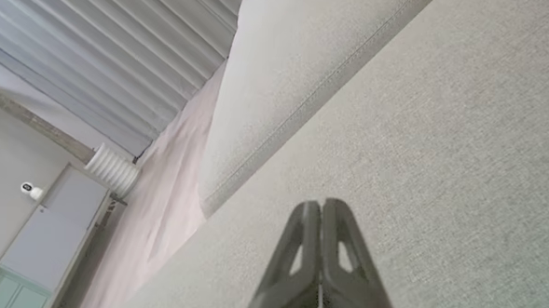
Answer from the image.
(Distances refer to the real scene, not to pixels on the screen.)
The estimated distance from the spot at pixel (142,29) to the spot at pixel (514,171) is 4.03 metres.
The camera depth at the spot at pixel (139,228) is 2.66 metres.
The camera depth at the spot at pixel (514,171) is 0.21 metres.
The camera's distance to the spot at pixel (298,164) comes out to 0.42 metres.
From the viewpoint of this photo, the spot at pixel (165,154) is 3.43 metres away.
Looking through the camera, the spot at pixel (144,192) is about 3.19 metres away.
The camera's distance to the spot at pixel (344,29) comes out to 0.67 metres.
